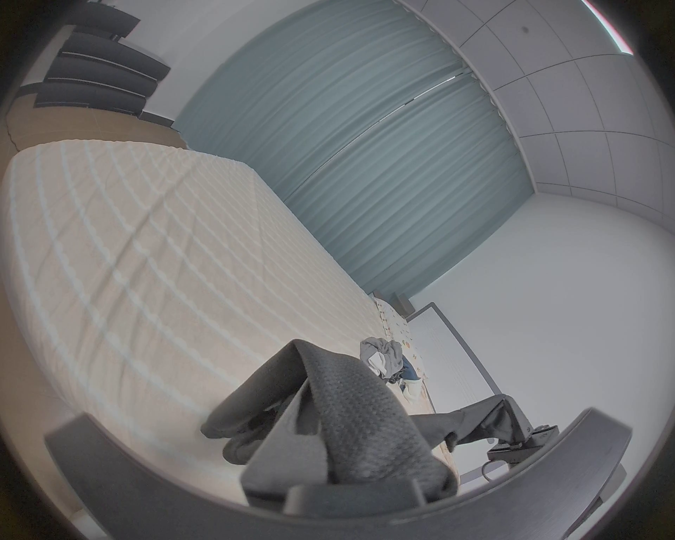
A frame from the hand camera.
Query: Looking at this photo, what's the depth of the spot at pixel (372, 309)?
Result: The spot at pixel (372, 309) sits about 1.43 metres away.
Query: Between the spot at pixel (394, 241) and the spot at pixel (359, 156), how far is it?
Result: roughly 0.88 metres
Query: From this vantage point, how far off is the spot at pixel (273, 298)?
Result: Its depth is about 0.52 metres.
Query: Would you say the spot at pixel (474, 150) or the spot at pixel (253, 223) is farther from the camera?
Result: The spot at pixel (474, 150), it's more distant.
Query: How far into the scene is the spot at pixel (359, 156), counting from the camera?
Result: Depth: 1.48 metres.
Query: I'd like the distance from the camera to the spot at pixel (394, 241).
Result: Roughly 1.79 metres from the viewpoint.
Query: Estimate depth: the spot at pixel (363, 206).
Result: That's 1.66 metres.
